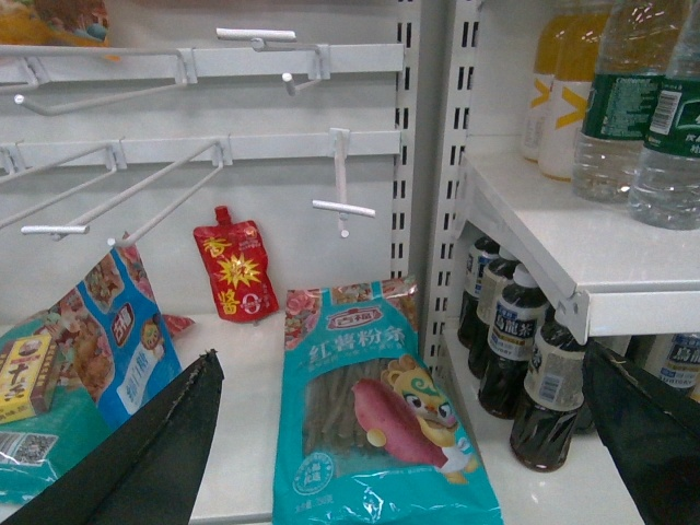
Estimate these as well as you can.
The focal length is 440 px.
estimated depth of the red pouch at x=236, y=271: 25.2 inches
d(the red pouch at x=236, y=271, point x=256, y=337): 3.9 inches
the teal sweet-potato noodle bag at x=372, y=428 z distance from camera: 17.0 inches
straight-line distance point x=658, y=486 to the teal sweet-potato noodle bag at x=372, y=428: 14.7 inches
